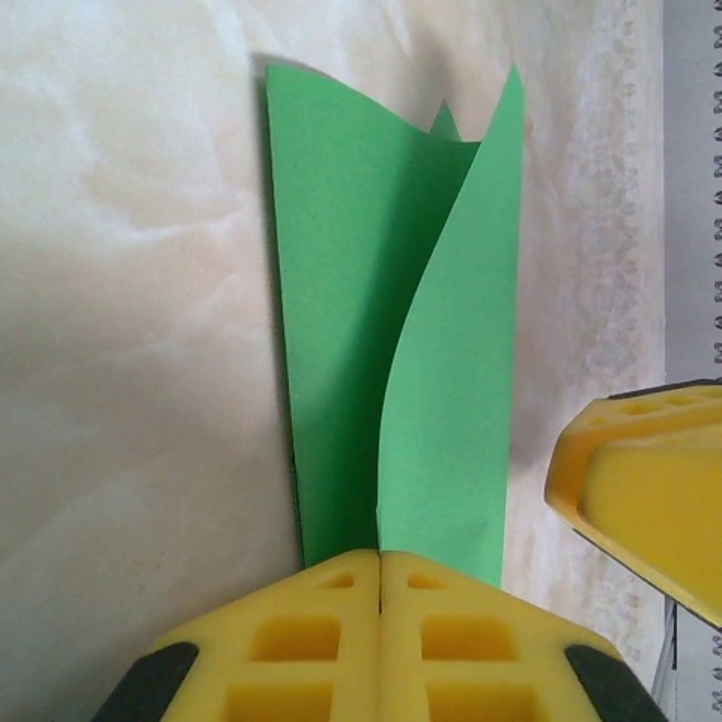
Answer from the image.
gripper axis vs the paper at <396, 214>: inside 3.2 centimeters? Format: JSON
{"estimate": false}
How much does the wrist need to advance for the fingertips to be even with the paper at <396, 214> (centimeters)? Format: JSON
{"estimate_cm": 4.1}
